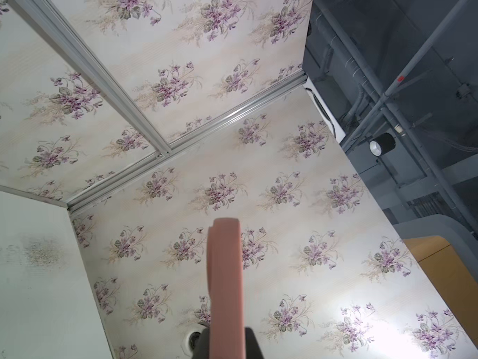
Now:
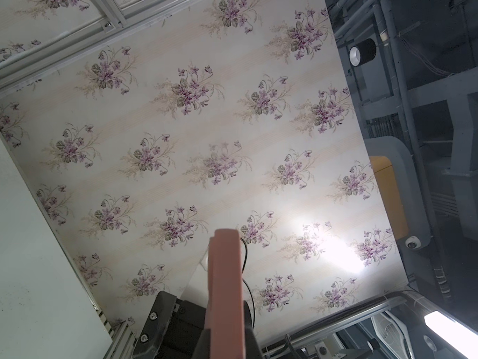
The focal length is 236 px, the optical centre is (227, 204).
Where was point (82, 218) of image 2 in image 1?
[126, 307]
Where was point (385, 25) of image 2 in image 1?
[397, 121]
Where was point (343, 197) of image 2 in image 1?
[380, 274]
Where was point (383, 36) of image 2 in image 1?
[398, 129]
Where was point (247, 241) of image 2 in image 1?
[282, 329]
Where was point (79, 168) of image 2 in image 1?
[129, 261]
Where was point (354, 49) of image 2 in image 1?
[373, 143]
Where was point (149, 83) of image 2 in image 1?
[187, 190]
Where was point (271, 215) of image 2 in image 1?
[304, 298]
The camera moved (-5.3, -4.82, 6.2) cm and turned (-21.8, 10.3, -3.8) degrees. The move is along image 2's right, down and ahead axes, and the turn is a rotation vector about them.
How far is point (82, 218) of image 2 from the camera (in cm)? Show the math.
Match in image 1: (126, 307)
Lens distortion: small, but non-square pixels can throw off triangulation
Depth ≈ 72.1 cm
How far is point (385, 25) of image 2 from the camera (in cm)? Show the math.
Match in image 1: (397, 121)
Lens distortion: small, but non-square pixels can throw off triangulation
Depth ≈ 197.5 cm
